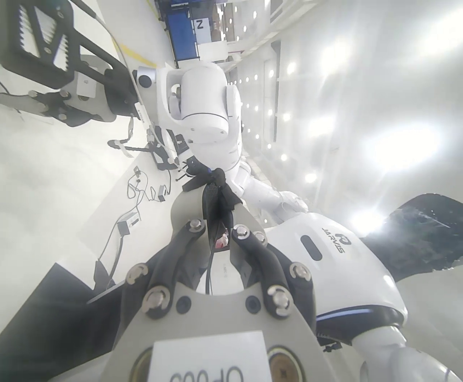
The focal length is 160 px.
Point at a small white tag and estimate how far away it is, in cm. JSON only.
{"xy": [235, 357], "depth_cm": 4.7}
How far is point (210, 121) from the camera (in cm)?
23.0
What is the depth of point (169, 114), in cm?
23.3
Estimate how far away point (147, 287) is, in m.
0.069
